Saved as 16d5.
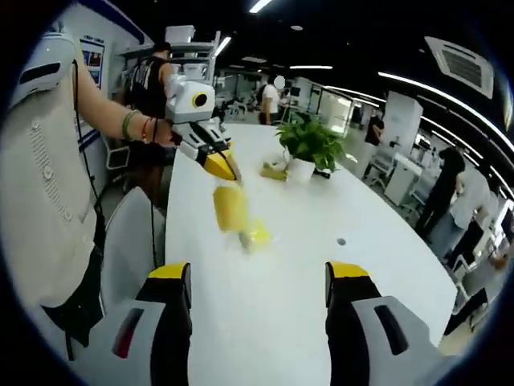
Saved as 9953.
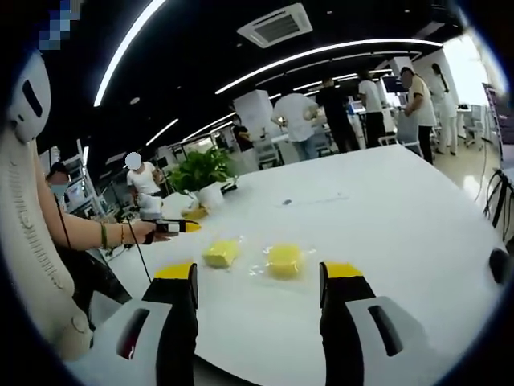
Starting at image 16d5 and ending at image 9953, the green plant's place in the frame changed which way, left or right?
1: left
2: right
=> 1
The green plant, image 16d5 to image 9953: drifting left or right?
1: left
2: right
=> 1
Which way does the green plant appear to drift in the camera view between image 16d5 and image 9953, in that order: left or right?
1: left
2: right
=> 1
